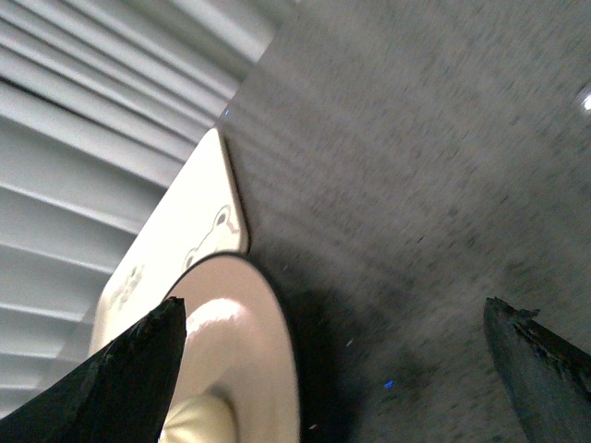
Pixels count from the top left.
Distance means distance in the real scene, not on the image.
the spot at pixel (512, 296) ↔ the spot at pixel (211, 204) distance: 13 inches.
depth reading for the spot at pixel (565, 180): 6 inches.
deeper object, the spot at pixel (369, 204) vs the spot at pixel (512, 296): The spot at pixel (369, 204).
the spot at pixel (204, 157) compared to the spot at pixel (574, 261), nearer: The spot at pixel (574, 261).
